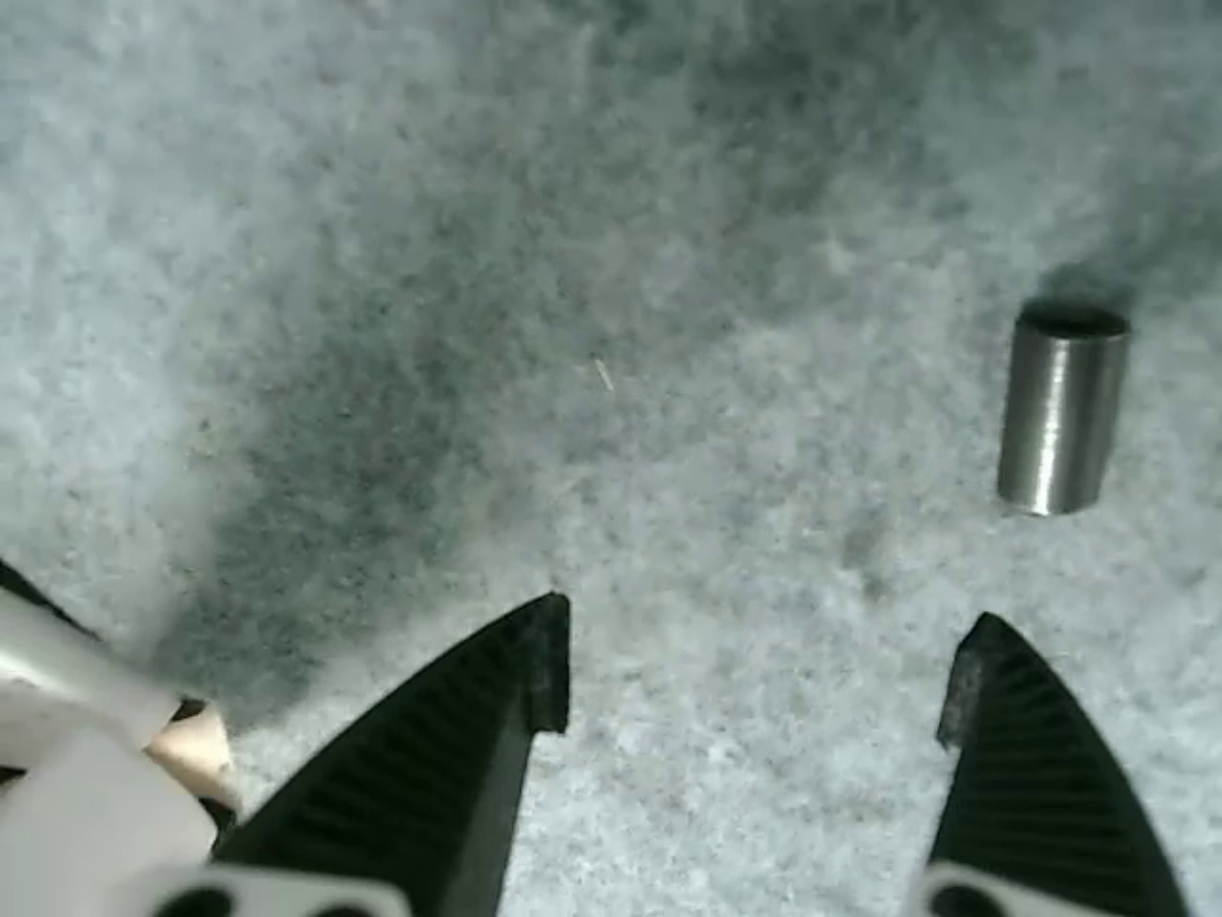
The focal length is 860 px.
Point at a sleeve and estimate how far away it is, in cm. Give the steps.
Pixel: (1064, 409)
Edge pixels: (1047, 514), (1076, 300)
Size in pixels = √((1076 - 1047)² + (514 - 300)²) = 216 px
Real size ≈ 3.9 cm
Depth = focal length × real size / size in pixels = 860 × 3.9 / 216 = 15.5 cm
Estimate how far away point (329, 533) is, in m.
0.18
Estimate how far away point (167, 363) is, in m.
0.17
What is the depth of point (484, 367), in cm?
16.6
